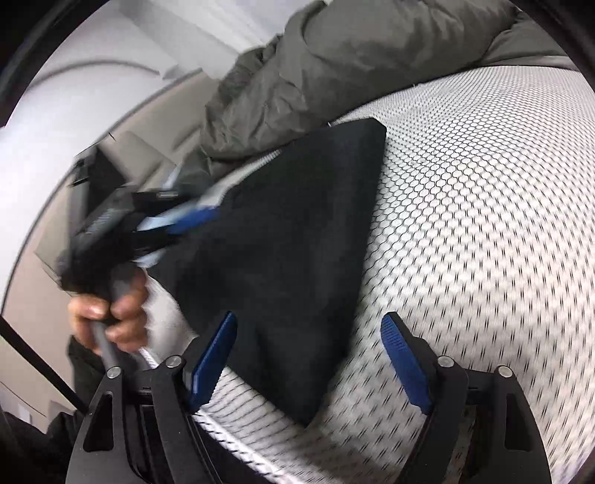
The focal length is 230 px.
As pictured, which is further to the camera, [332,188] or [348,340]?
[332,188]

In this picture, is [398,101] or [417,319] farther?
[398,101]

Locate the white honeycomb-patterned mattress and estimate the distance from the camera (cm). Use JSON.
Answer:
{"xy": [476, 223], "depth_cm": 12.1}

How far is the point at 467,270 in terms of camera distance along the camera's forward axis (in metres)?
0.11

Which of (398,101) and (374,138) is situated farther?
(398,101)

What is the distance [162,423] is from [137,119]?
1.79 m

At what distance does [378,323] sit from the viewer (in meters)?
0.13

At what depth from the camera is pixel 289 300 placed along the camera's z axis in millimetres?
144

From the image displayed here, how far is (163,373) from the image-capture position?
62mm

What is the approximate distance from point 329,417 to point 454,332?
3.31 inches

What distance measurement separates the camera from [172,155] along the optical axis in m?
1.23

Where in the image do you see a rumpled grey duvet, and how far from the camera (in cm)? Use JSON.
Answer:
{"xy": [335, 67], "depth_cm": 34.5}

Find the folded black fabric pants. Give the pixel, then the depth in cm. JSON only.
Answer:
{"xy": [290, 231], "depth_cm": 16.9}

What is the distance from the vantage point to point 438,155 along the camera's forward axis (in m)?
0.18

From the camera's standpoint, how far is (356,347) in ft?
0.42

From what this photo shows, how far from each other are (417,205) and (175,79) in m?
2.22

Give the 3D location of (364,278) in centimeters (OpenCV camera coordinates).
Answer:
(4.2, 1.6, 15.6)

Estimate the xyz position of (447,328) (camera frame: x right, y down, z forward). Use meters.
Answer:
(0.076, 0.038, 0.101)

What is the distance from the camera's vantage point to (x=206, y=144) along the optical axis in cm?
67.3

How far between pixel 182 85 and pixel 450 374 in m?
2.12
